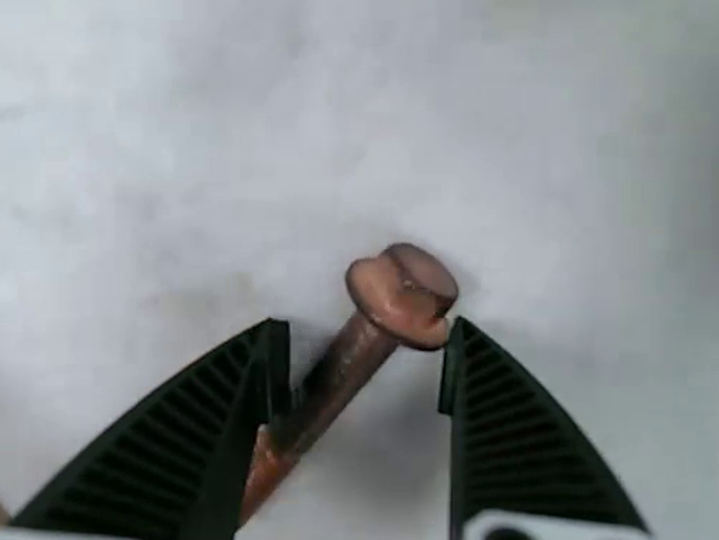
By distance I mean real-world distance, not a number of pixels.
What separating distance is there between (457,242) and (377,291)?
19 mm

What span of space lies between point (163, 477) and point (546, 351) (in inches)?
3.18

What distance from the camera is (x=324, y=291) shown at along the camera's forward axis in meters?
0.125

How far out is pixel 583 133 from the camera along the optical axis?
0.380 feet

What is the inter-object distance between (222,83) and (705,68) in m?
0.082

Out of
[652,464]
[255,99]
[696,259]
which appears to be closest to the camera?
[255,99]

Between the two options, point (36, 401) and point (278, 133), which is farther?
point (36, 401)

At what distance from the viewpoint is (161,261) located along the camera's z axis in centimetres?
11.9

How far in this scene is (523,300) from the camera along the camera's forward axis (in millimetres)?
130

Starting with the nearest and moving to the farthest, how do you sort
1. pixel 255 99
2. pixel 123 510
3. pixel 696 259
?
pixel 123 510
pixel 255 99
pixel 696 259

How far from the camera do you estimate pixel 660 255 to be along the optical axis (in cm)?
12.8

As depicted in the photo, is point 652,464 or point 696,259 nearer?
point 696,259

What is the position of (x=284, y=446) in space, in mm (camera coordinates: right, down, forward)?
(-16, 37, 135)

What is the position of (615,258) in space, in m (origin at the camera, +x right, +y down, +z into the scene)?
(0.049, -0.002, 0.128)

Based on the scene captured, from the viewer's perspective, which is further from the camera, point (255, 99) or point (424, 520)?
point (424, 520)

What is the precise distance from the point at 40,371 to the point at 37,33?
6.6cm

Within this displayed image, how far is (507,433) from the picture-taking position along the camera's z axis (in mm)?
100

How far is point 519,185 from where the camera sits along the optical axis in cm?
11.9

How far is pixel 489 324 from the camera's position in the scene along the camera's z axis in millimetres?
132

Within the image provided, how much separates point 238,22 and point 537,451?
0.263 ft

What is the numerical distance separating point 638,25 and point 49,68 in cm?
9.7

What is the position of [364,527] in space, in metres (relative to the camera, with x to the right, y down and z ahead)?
(0.001, 0.060, 0.154)

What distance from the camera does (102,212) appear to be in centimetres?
11.4
